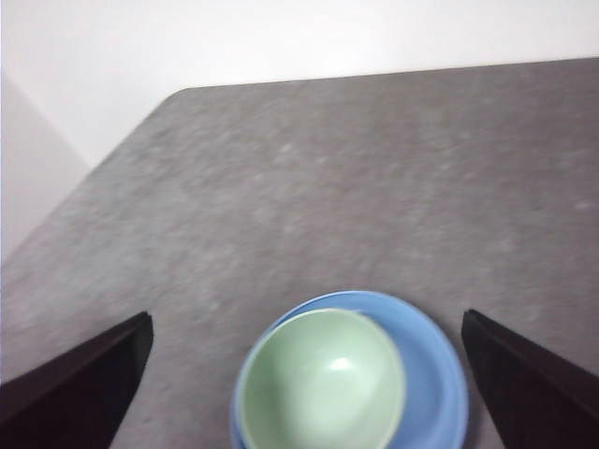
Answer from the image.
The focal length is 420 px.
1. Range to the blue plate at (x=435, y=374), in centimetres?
36.1
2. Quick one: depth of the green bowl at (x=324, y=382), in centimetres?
39.0
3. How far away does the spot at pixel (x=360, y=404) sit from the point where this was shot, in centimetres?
36.9
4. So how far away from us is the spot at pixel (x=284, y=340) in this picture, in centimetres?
38.8
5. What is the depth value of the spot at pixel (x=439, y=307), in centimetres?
40.9
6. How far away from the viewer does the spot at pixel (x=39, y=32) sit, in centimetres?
103.5
